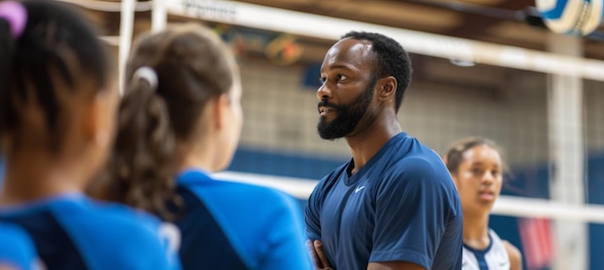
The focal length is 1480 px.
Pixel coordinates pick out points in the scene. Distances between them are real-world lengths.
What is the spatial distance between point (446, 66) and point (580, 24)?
15.8 m

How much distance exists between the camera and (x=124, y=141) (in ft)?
8.71

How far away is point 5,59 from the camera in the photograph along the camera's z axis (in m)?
2.07

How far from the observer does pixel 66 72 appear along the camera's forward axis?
6.94 feet

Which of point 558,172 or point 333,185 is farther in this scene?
point 558,172

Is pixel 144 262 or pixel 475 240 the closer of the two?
pixel 144 262

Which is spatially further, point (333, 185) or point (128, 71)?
point (333, 185)

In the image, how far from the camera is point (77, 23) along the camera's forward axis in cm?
221

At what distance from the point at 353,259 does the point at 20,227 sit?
2.64m

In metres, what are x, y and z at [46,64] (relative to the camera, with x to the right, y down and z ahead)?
(-0.36, -0.10, 2.11)

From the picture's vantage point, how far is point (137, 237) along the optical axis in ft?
7.00

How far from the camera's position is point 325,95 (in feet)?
17.0

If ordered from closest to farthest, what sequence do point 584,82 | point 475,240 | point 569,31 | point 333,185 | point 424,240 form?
point 424,240, point 333,185, point 475,240, point 569,31, point 584,82

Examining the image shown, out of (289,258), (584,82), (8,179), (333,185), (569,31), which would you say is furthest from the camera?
(584,82)

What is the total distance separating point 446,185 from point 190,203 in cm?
188

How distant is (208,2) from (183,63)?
796 cm

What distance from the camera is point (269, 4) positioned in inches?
749

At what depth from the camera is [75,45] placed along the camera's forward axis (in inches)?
85.2

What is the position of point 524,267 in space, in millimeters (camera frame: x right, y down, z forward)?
(3091, 1835, 20526)

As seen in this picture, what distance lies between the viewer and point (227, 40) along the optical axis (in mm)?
19888

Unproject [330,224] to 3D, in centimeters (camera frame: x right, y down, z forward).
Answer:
(9, 30, 497)

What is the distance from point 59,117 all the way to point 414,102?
2270cm

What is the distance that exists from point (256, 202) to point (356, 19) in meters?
18.2
